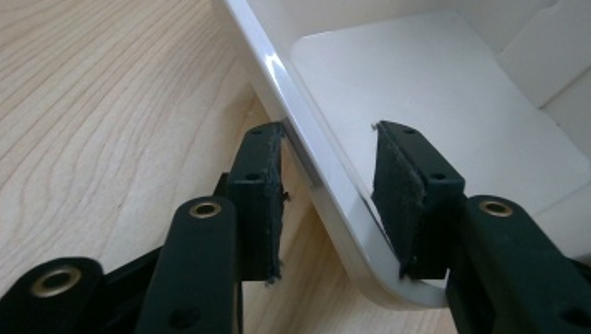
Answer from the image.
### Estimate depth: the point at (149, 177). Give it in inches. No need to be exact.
6

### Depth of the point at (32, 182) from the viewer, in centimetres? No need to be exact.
13

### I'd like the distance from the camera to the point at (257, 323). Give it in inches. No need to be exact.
5

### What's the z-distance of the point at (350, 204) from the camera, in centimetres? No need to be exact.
9

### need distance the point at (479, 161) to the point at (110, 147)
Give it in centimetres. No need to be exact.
17

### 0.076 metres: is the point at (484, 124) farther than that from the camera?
yes

